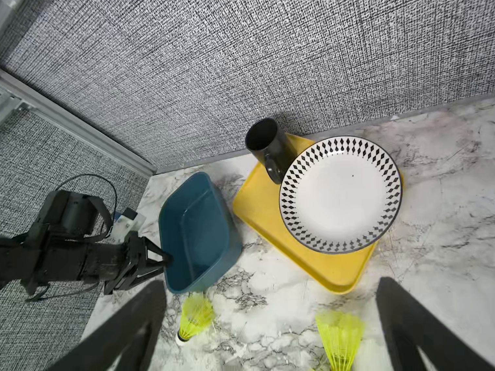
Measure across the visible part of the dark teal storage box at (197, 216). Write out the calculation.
True size ~ 25.4 cm
Endpoints: (192, 175), (207, 288)
Apparent size = sqrt((207 - 192)**2 + (288 - 175)**2) = 114 px
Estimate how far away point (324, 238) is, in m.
0.362
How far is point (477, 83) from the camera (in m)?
0.377
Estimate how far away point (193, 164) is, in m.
0.731
